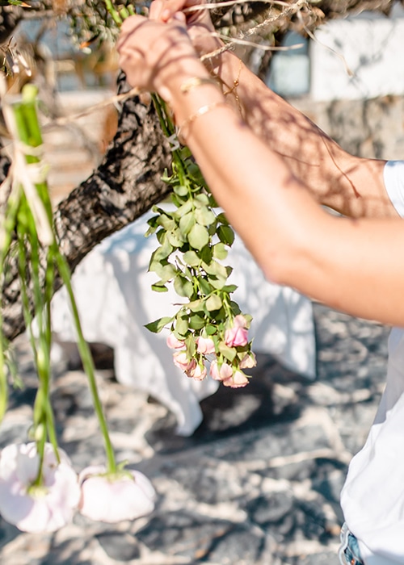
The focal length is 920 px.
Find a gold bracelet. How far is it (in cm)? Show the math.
Position in the image: (195, 116)
Endpoints: (177, 134), (223, 101)
Size in the image = √((223 − 177)² + (134 − 101)²) = 57 px
Physical size ≈ 6.3 cm
Depth = focal length × physical size ÷ size in the image = 920 × 6.3 ÷ 57 = 101.7 cm
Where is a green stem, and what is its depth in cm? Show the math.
Position in the image: (88, 365)
Endpoints: (59, 253), (114, 471)
Size in the image = √((114 − 59)² + (471 − 253)²) = 225 px
Physical size ≈ 23.0 cm
Depth = focal length × physical size ÷ size in the image = 920 × 23.0 ÷ 225 = 94.0 cm
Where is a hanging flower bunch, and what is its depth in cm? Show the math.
Position in the image: (199, 280)
Endpoints: (166, 123), (224, 384)
Size in the image = √((224 − 166)² + (384 − 123)²) = 267 px
Physical size ≈ 35.7 cm
Depth = focal length × physical size ÷ size in the image = 920 × 35.7 ÷ 267 = 123.0 cm
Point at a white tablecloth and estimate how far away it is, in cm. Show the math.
Position in the image: (136, 307)
Endpoints: (54, 297), (313, 343)
Size in the image = √((313 − 54)² + (343 − 297)²) = 263 px
Physical size ≈ 94.6 cm
Depth = focal length × physical size ÷ size in the image = 920 × 94.6 ÷ 263 = 330.9 cm
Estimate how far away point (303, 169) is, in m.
1.501
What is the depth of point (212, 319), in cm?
122.5
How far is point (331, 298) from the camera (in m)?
1.022
